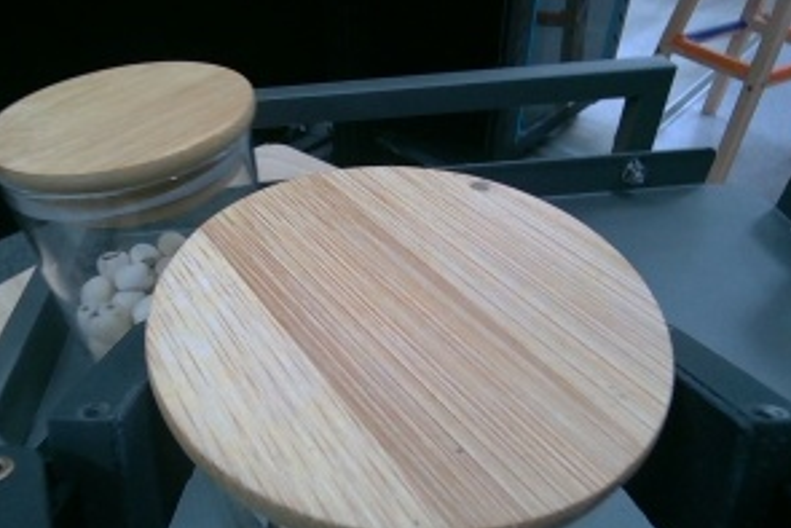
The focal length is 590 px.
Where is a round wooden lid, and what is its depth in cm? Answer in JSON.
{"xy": [408, 349], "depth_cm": 6.5}
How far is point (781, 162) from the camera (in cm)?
155.2
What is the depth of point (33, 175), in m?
0.118
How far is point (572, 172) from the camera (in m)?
0.239
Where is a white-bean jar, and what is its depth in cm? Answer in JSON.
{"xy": [113, 151], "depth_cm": 12.2}
